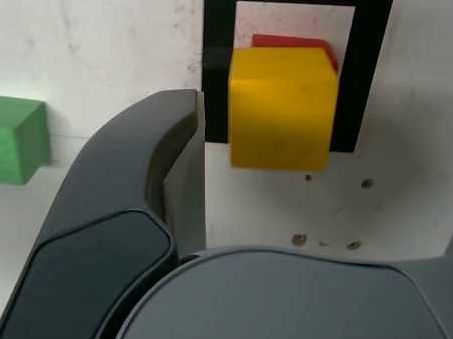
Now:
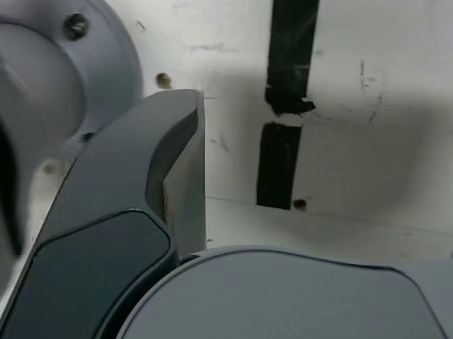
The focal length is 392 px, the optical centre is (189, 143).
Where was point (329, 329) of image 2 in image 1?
on the gripper
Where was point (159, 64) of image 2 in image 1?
out of view
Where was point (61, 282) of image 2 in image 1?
on the gripper
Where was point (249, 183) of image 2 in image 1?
out of view
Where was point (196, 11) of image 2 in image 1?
out of view
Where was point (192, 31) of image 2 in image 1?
out of view
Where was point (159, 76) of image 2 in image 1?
out of view
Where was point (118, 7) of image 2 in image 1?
out of view
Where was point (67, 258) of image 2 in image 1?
on the gripper
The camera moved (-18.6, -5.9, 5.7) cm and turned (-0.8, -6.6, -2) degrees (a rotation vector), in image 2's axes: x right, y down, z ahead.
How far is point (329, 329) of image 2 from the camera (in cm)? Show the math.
In image 1: it moves with the camera, so can't triangulate
Depth by eye ≈ 5.2 cm
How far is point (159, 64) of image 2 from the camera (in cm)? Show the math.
In image 1: out of view, so can't triangulate
Depth by eye ≈ 19.6 cm
